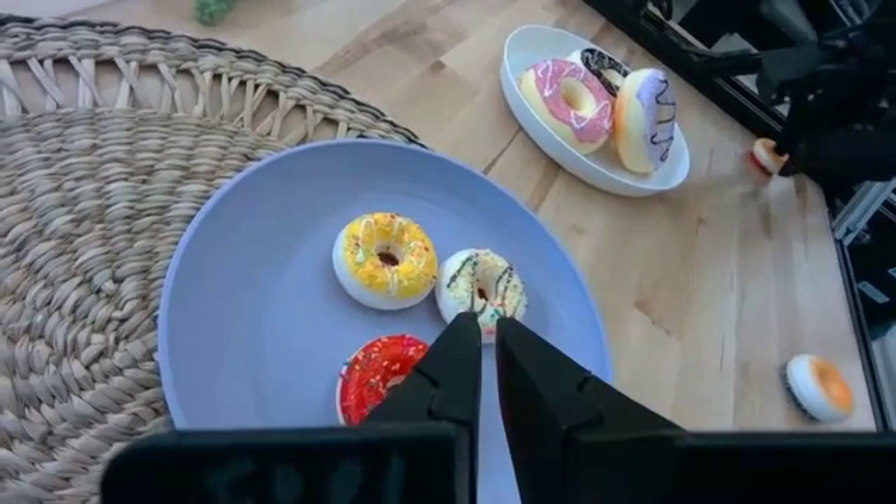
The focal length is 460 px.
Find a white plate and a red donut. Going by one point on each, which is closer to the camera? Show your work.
White plate: at (536, 44), depth ~ 42.0 cm
Red donut: at (387, 357), depth ~ 17.9 cm
Depths: 17.9 < 42.0
Answer: red donut
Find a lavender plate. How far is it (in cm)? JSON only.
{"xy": [262, 322], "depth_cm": 18.5}
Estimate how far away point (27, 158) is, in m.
0.18
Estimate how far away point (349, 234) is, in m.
0.20
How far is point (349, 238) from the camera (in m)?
0.20
